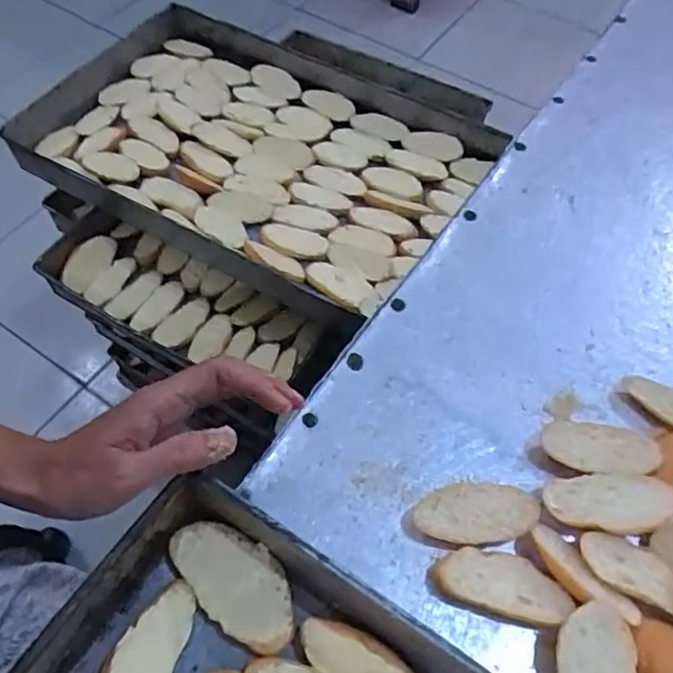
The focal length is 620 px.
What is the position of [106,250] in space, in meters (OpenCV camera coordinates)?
(-0.307, -0.115, 0.826)

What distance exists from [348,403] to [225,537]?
0.443 ft

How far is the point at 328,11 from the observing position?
5.813 feet

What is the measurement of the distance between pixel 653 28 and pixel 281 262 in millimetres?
508

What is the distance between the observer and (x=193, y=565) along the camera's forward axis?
1.236 feet

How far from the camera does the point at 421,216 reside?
2.631ft

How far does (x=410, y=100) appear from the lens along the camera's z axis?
34.62 inches

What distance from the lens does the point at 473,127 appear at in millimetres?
840

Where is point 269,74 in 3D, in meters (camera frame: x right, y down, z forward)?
(-0.101, -0.395, 0.934)

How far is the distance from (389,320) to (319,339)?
24.7cm

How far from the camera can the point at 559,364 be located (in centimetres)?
48.8

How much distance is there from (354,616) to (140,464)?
0.16m

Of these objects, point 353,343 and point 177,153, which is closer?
point 353,343

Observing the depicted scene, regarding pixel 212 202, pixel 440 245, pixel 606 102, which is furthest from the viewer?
pixel 212 202

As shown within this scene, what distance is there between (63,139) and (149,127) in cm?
11.7

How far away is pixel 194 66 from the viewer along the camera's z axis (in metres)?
0.96

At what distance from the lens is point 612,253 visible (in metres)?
0.55

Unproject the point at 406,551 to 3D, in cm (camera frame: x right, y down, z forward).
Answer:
(4.6, 14.1, 41.0)

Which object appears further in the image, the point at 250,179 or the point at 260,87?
the point at 260,87

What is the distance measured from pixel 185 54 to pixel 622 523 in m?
0.91

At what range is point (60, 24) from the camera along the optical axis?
1.72 meters

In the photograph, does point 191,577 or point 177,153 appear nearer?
point 191,577

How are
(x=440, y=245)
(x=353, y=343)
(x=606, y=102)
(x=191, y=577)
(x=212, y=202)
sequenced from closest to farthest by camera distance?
(x=191, y=577) < (x=353, y=343) < (x=440, y=245) < (x=606, y=102) < (x=212, y=202)
